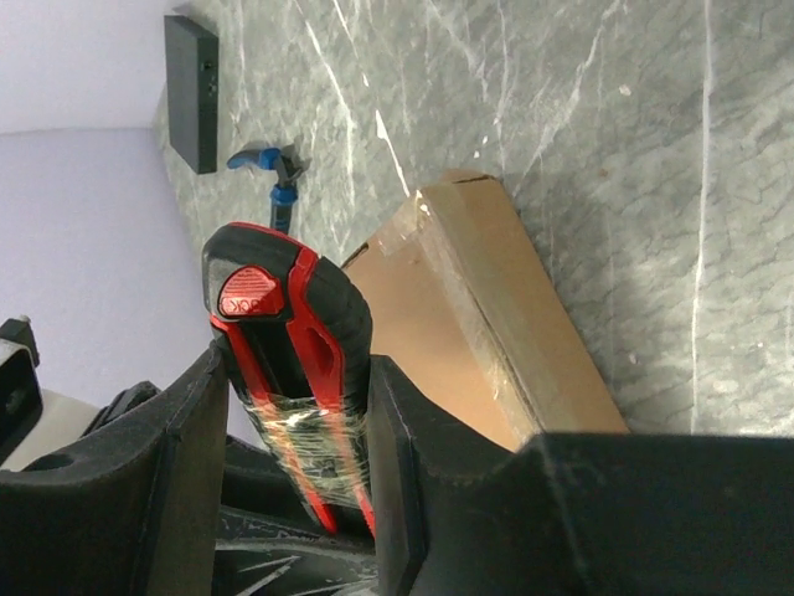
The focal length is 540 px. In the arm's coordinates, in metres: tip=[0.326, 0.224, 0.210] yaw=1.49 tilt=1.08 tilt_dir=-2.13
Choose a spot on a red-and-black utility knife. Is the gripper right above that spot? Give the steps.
Red-and-black utility knife: at (284, 301)
Where the gripper would land: (305, 363)
Error right in the image ~ 0.011 m (measured parallel to the ground, though from here the point appears left of the landing spot)
Error up in the image ~ 0.026 m
Image right, in the arm's axes = (cos(yaw), sin(yaw)) = (cos(1.49), sin(1.49)) = (0.081, 0.997)
Image up, in the arm's axes = (-sin(yaw), cos(yaw)) = (-0.997, 0.081)
Move = error right * image right + error up * image up = 0.011 * (0.081, 0.997) + 0.026 * (-0.997, 0.081) = (-0.025, 0.013) m
New position = tip + move = (0.326, 0.224) + (-0.025, 0.013) = (0.301, 0.237) m
Distance to move = sqrt((-0.025)**2 + 0.013**2) = 0.028 m
Lined up (within 0.02 m)? 0.028 >= 0.02, so no
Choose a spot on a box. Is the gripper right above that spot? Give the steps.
Box: at (475, 329)
Where the gripper would land: (305, 363)
Error right in the image ~ -0.055 m (measured parallel to the ground, though from here the point appears right of the landing spot)
Error up in the image ~ -0.054 m (measured parallel to the ground, though from here the point appears above the landing spot)
Image right, in the arm's axes = (cos(yaw), sin(yaw)) = (cos(1.49), sin(1.49)) = (0.081, 0.997)
Image up, in the arm's axes = (-sin(yaw), cos(yaw)) = (-0.997, 0.081)
Move = error right * image right + error up * image up = -0.055 * (0.081, 0.997) + (-0.054) * (-0.997, 0.081) = (0.049, -0.059) m
New position = tip + move = (0.326, 0.224) + (0.049, -0.059) = (0.375, 0.165) m
Distance to move = sqrt(0.049**2 + (-0.059)**2) = 0.077 m
Lined up (within 0.02 m)? 0.077 >= 0.02, so no
